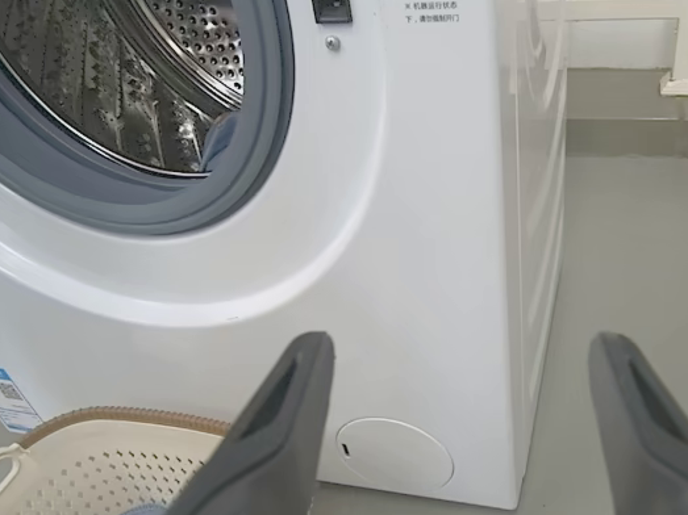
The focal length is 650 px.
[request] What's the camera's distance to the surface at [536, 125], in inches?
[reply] About 18 inches.
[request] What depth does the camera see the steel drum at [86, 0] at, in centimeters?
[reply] About 73 centimeters.
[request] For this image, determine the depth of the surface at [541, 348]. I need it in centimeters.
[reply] About 64 centimeters.
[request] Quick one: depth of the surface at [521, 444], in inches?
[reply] About 21 inches.
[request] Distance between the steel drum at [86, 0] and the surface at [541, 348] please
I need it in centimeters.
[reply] About 61 centimeters.
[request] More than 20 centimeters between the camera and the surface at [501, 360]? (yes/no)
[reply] Yes.
